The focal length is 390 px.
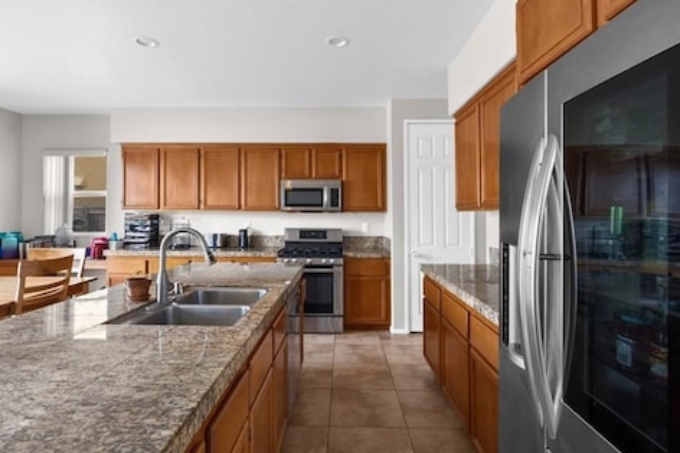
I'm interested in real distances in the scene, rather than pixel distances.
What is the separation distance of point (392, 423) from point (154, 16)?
10.2 feet

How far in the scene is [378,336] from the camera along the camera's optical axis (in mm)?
4396

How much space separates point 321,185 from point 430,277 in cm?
219

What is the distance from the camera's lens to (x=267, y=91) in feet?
13.9

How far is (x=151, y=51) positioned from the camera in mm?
3171

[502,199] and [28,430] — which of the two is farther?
[502,199]

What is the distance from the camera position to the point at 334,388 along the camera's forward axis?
3049 millimetres

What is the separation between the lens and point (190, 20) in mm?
2637

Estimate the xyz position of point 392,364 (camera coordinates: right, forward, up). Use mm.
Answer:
(470, 3577, -1234)

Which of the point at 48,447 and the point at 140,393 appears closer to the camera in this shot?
the point at 48,447

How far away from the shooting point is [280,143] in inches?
192

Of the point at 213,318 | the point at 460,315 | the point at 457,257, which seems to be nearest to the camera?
the point at 213,318

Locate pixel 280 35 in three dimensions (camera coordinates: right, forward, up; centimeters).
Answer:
(-45, 287, 142)

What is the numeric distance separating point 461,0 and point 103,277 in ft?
17.2

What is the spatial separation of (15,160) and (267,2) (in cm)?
472

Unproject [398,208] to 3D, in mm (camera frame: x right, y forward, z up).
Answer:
(665, 4500, 213)

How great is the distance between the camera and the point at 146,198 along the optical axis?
4.88 meters

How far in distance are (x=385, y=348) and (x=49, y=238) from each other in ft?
15.1

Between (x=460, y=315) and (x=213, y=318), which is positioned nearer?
(x=213, y=318)

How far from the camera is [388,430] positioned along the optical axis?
2.47 m

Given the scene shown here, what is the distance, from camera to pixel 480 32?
105 inches

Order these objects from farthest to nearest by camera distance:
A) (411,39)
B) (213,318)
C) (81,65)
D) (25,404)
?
1. (81,65)
2. (411,39)
3. (213,318)
4. (25,404)

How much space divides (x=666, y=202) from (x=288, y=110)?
15.1 ft
